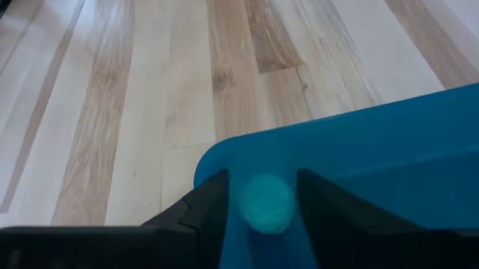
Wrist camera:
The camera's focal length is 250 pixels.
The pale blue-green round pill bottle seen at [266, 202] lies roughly 14 millimetres from the fingertips.
